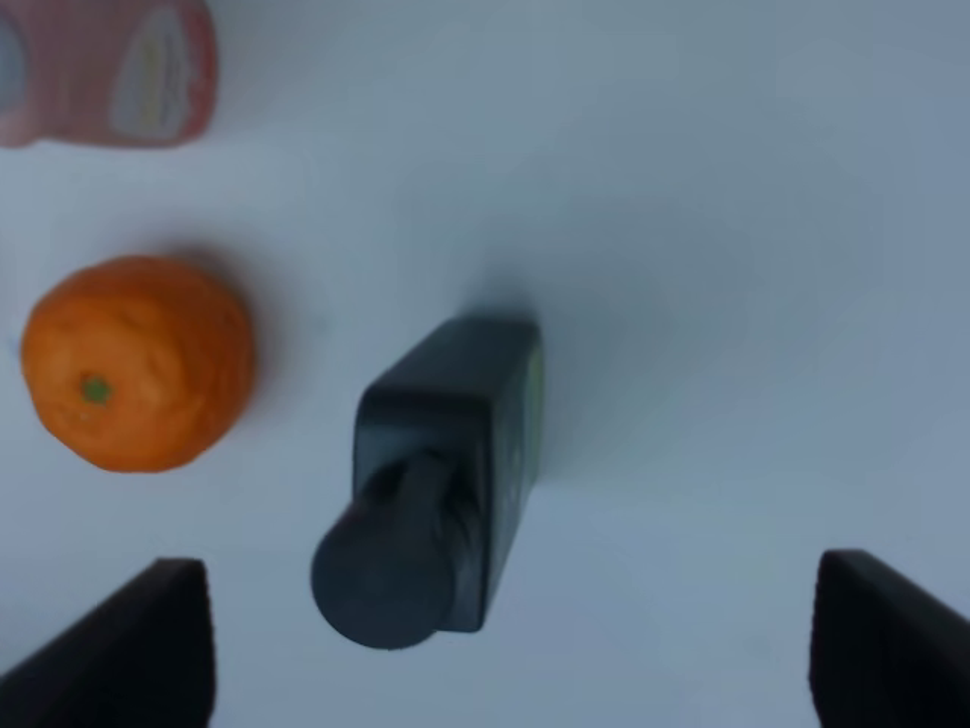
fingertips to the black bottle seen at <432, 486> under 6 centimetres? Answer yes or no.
No.
